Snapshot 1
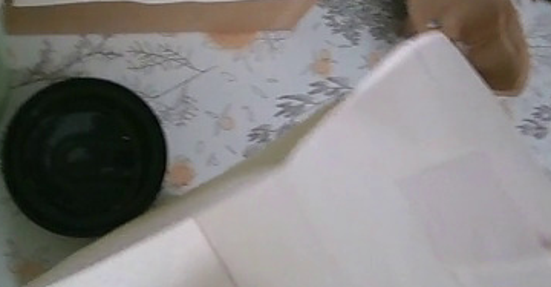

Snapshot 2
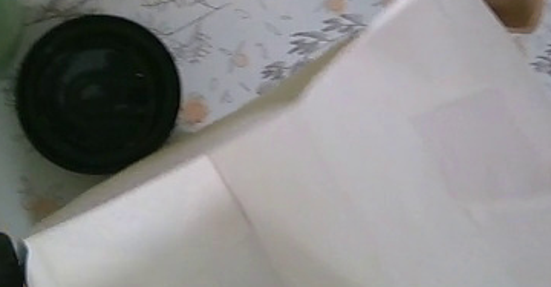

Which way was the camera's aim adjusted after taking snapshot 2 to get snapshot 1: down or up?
up
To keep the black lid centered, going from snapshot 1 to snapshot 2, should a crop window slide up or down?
up
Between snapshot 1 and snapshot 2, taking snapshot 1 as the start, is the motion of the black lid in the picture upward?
yes
